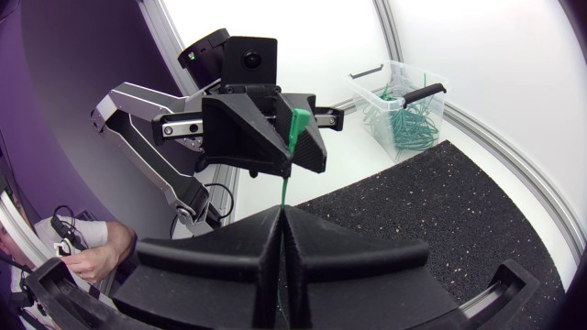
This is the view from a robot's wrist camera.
[request] Report the depth value at the surface at x=431, y=172. I need it in cm.
[reply] 36.8 cm
[request] 15 cm — is the surface at x=402, y=193 closer than that to the camera?
[reply] no
[request] Check the photo: how much farther is the surface at x=417, y=13 than the surface at x=352, y=226 (cm)?
[reply] 6.3 cm
[request] what depth is the surface at x=259, y=210 at
I need it in cm.
[reply] 50.9 cm
[request] Work out how far the surface at x=265, y=93 is from the camera's viewpoint. I need it in cm.
[reply] 16.5 cm
[request] What's the z-distance of the surface at x=109, y=199 from the camera (cm)?
[reply] 100.2 cm
